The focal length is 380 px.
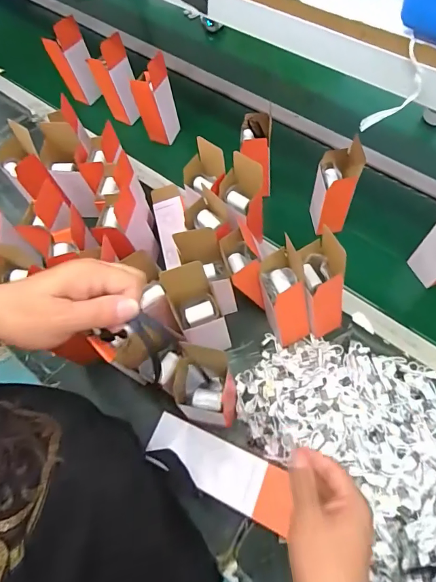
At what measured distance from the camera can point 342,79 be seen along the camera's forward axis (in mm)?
1161

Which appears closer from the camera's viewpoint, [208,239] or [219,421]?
[208,239]

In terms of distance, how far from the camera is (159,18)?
1176 millimetres

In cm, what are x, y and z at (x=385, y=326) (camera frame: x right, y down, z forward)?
(31.6, 5.2, 72.6)

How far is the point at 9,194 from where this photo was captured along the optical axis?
94.5 cm

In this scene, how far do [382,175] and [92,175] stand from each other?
1.992ft

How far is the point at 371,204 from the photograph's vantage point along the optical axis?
808 millimetres

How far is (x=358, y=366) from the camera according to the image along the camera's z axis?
0.675 m

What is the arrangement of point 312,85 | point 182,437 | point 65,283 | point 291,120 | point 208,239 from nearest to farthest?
point 65,283 < point 208,239 < point 182,437 < point 291,120 < point 312,85

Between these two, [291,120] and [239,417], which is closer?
[239,417]

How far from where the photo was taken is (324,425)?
625mm

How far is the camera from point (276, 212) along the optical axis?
0.922m

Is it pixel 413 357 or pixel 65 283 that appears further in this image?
pixel 413 357

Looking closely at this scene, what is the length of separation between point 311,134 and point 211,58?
64.3 cm

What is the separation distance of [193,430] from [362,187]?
0.572 m

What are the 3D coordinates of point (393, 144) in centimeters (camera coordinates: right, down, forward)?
(47.4, -39.5, 91.3)

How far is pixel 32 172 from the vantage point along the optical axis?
0.711 meters

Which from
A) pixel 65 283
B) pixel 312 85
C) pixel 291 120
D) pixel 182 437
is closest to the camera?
pixel 65 283

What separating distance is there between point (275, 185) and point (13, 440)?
0.707 m

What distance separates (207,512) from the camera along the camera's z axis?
26.98 inches

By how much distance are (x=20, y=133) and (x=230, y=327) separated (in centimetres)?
53.1

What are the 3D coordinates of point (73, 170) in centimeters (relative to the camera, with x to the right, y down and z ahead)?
(-27.2, -24.3, 73.3)

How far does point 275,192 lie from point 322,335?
359mm
